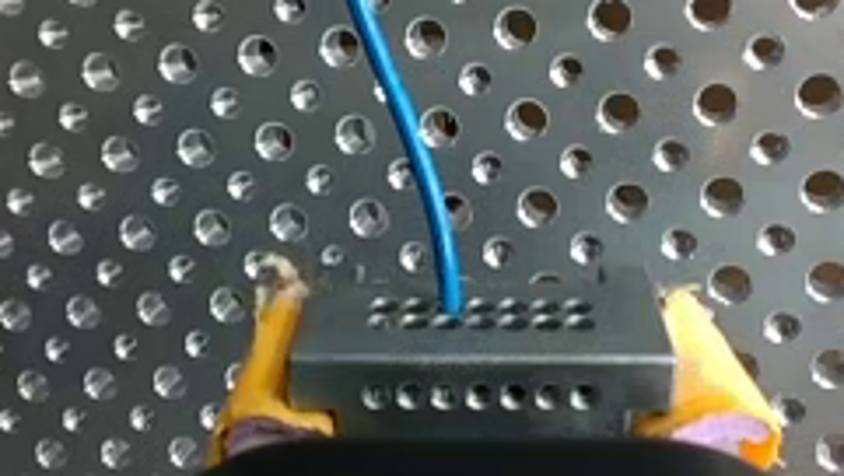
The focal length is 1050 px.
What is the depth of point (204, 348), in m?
0.27
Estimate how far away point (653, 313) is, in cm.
11.6
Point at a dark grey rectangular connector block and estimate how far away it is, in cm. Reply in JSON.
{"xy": [548, 362], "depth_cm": 10.8}
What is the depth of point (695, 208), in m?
0.23
